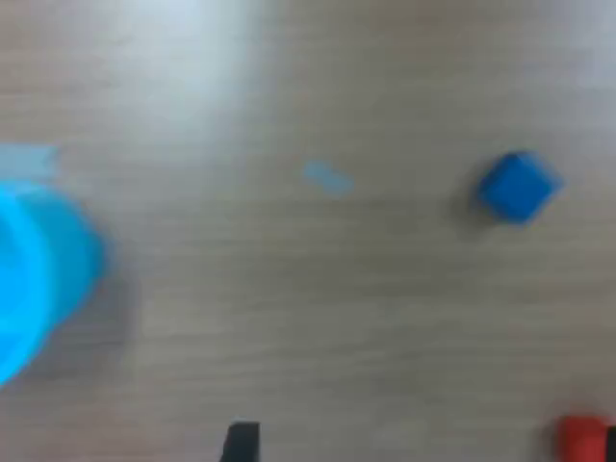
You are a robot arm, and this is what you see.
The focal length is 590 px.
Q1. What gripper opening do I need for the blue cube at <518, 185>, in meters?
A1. My estimate is 0.032 meters.

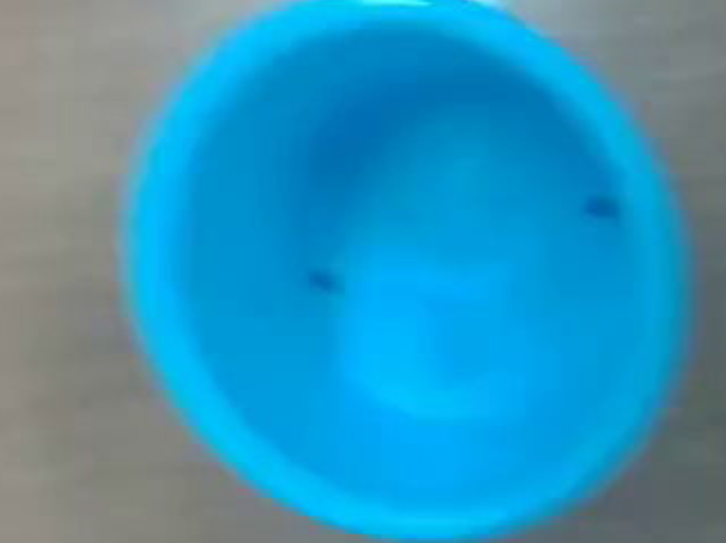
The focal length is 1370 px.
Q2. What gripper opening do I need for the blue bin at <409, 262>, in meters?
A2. My estimate is 0.105 meters.

